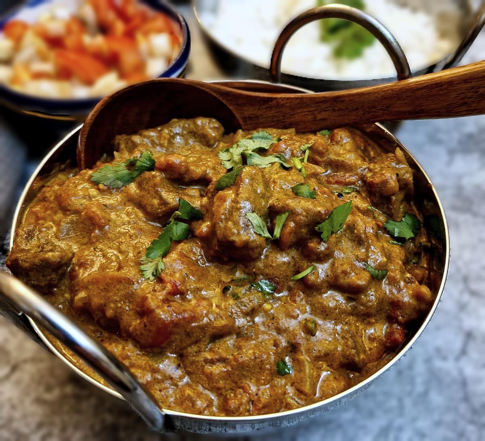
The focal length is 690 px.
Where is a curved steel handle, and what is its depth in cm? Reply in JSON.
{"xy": [344, 16], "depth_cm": 28.4}
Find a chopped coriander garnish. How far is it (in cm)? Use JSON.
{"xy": [165, 240], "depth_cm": 24.9}
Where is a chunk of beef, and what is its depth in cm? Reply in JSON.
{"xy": [158, 196], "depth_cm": 26.1}
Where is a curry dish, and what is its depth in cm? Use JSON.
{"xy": [234, 260], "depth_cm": 24.8}
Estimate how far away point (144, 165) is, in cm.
26.8
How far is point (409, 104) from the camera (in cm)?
27.4
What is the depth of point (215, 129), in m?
0.291
